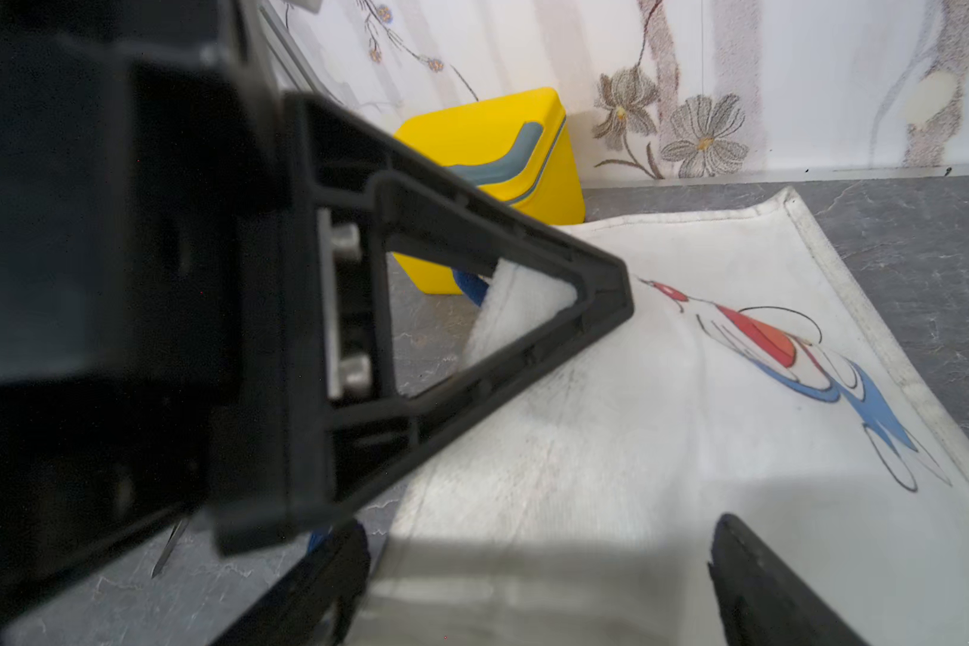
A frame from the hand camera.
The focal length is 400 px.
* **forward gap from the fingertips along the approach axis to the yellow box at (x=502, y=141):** 34.6 centimeters.
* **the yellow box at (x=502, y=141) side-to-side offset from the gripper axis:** Left by 3.1 centimeters.
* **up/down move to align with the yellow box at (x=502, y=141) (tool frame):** Up by 5.5 centimeters.
